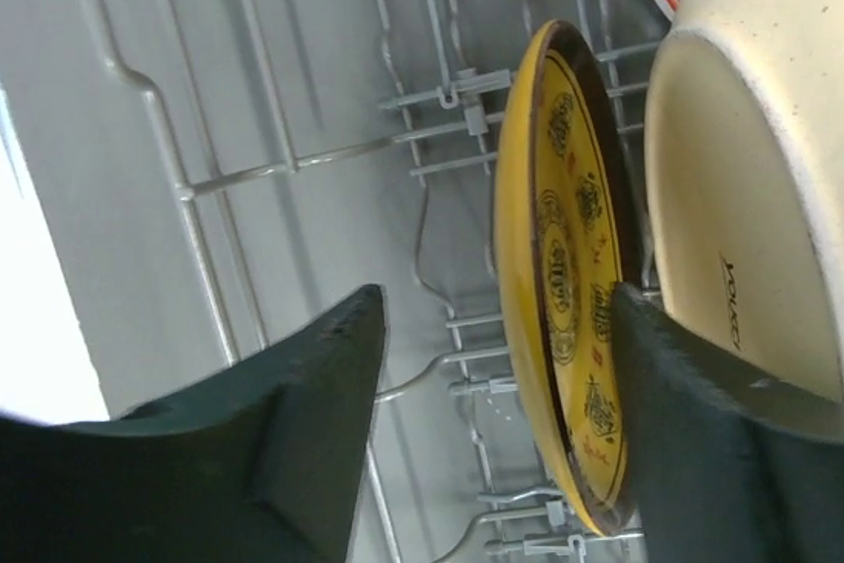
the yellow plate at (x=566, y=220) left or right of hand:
right
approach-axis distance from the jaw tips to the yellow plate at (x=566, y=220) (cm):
5
